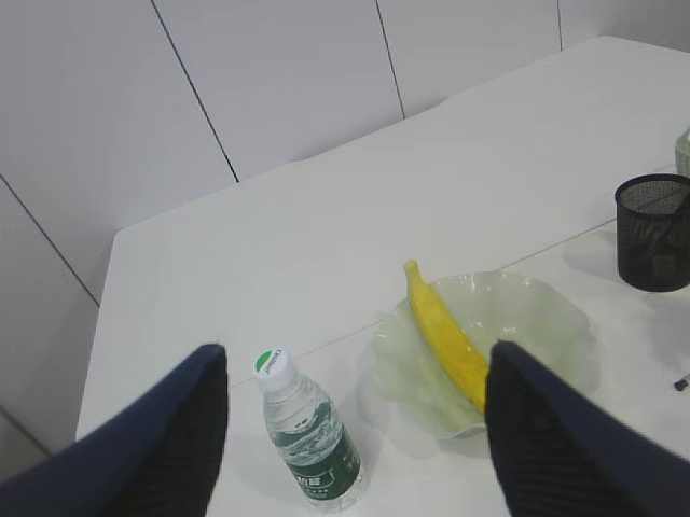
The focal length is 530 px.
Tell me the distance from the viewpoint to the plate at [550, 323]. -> roughly 545 mm
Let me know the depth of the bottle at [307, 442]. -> roughly 429 mm
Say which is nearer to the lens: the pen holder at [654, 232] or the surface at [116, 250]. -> the pen holder at [654, 232]
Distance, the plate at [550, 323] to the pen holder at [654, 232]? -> roughly 140 mm
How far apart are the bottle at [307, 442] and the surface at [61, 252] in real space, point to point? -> roughly 900 mm
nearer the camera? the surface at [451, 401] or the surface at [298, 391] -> the surface at [298, 391]
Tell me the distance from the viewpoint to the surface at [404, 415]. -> roughly 547 mm
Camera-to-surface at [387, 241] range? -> roughly 810 mm
